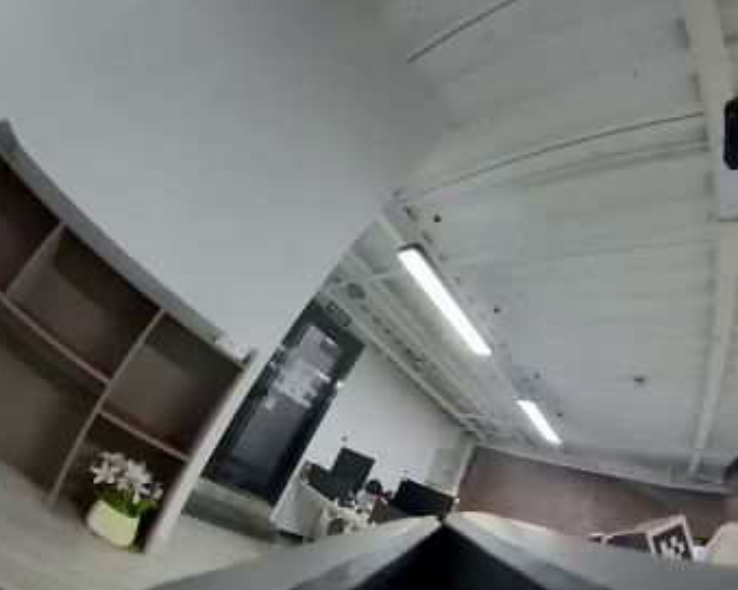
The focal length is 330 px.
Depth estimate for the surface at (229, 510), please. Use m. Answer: 2.95 m
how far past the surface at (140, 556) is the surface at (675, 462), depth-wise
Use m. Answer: 2.26 m
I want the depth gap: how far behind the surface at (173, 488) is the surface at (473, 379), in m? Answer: 3.41 m
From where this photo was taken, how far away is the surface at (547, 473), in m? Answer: 4.25 m
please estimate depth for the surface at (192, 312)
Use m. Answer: 0.89 m
